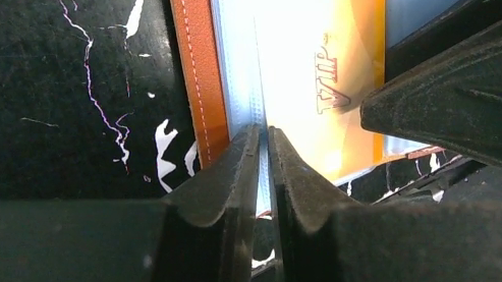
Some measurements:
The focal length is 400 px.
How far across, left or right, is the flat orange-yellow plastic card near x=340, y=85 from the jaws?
Roughly 3.1 centimeters to the right for the flat orange-yellow plastic card near x=340, y=85.
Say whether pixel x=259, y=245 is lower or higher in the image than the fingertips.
In the image, pixel x=259, y=245 appears lower than the fingertips.
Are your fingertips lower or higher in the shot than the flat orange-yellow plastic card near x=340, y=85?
The fingertips are lower in the shot.
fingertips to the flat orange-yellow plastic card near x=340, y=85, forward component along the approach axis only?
2.0 centimeters from the fingertips.
